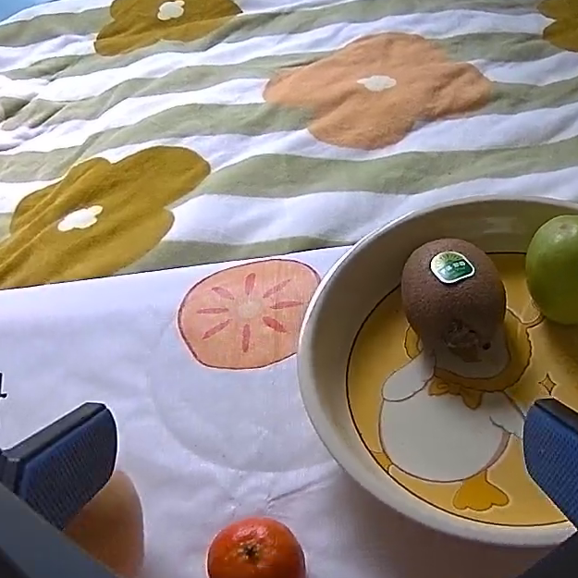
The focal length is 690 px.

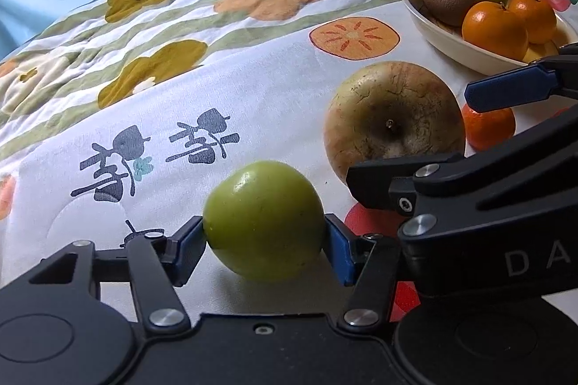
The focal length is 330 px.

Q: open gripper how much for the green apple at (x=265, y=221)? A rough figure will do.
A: ~5 cm
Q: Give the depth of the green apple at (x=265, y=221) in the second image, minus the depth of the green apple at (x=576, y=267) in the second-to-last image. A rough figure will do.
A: -19 cm
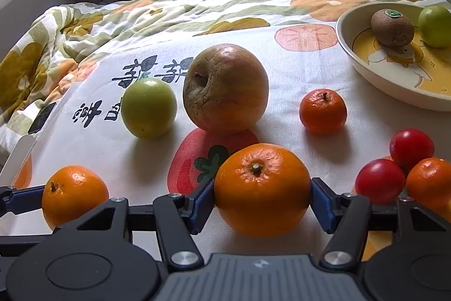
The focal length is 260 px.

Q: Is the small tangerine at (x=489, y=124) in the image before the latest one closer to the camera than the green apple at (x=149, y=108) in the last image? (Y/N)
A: Y
